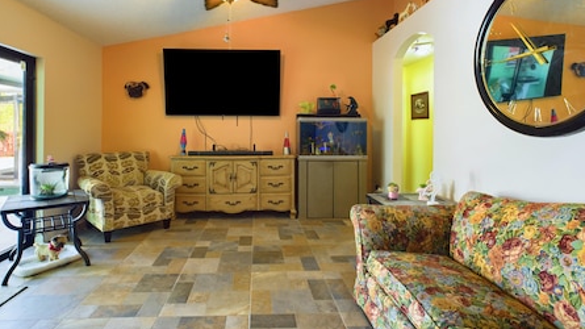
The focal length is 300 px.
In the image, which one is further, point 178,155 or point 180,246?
point 178,155

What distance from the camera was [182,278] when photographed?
7.81 feet

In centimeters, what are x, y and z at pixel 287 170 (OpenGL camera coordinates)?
(-10, -6, -405)

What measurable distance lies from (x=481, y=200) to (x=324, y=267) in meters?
1.32

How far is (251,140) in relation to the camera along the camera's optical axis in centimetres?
431

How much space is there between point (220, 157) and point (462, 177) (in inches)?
105

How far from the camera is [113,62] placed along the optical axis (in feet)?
12.9

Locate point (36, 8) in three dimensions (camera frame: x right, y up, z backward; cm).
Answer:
(-246, 149, -258)

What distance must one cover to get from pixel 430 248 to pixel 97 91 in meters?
4.23

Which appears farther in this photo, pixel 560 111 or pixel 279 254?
pixel 279 254

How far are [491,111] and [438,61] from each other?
0.80m

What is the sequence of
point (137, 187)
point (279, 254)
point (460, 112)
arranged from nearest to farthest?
point (460, 112) → point (279, 254) → point (137, 187)

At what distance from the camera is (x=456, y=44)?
2361mm

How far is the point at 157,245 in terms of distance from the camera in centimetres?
301

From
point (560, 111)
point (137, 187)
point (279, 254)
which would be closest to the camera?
point (560, 111)

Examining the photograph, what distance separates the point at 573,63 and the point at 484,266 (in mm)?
1088

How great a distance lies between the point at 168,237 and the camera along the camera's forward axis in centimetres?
324

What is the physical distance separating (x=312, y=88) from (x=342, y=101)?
1.56ft

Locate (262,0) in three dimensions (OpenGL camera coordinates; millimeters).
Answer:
(-277, 1444, -2525)

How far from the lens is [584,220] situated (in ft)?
4.39

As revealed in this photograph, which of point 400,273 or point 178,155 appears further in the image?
point 178,155

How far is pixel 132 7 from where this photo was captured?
9.61ft

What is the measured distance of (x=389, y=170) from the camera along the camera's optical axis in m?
3.88
